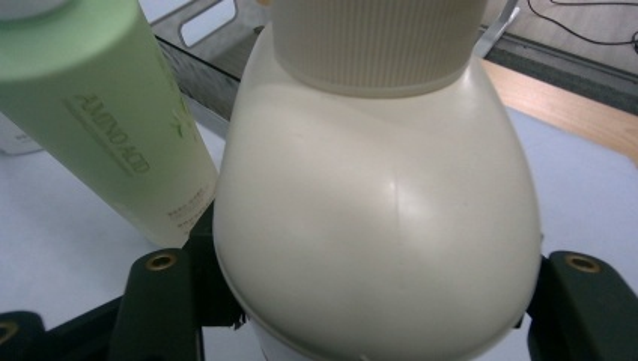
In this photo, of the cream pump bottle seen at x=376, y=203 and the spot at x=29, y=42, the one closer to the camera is the cream pump bottle seen at x=376, y=203.
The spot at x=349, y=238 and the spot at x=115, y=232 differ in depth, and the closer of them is the spot at x=349, y=238.
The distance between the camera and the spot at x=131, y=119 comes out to 160 millimeters.
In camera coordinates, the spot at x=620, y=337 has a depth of 53 millimeters.
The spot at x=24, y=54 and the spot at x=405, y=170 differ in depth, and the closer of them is the spot at x=405, y=170.
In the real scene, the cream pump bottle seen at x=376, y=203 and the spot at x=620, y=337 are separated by 44 millimeters, point to point.
